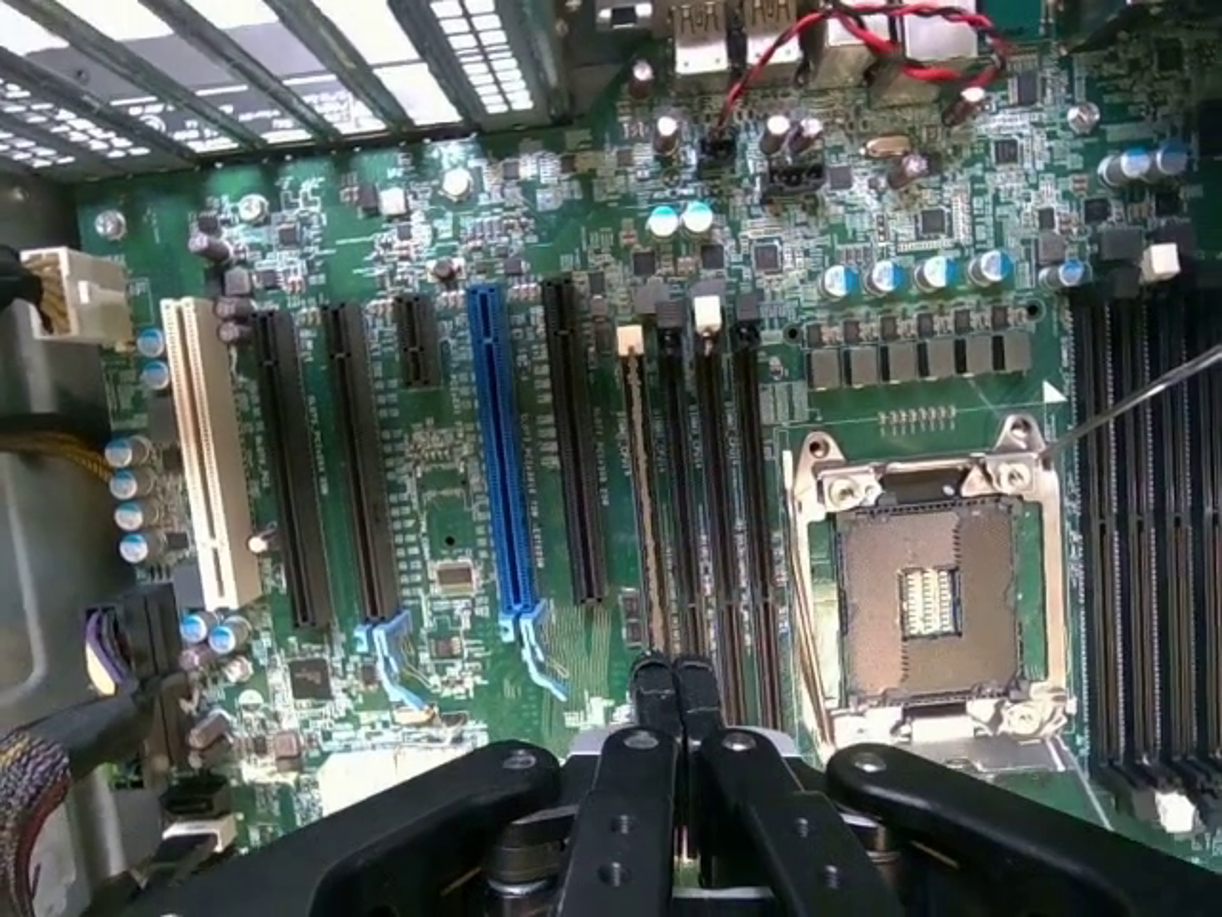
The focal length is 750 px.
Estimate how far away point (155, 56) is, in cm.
15.1
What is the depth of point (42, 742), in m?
0.153
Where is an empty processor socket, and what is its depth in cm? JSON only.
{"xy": [928, 597], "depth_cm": 21.2}
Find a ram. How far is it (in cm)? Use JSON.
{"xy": [638, 501], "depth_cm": 21.2}
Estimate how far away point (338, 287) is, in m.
0.211
